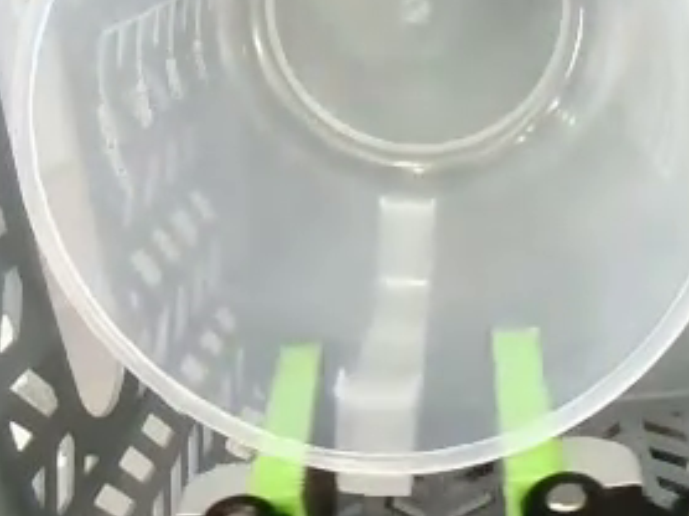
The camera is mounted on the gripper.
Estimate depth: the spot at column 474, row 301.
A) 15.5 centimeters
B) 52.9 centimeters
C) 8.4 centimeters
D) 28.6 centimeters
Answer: A) 15.5 centimeters
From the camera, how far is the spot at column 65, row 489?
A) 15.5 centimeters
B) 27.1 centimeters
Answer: A) 15.5 centimeters
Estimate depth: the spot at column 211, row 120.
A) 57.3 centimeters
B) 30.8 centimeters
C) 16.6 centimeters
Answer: C) 16.6 centimeters
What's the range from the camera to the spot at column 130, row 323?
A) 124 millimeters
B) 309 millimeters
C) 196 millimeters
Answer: A) 124 millimeters
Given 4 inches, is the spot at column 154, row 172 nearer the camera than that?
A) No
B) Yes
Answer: A) No
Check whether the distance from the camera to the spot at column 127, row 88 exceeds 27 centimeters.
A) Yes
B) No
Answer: B) No
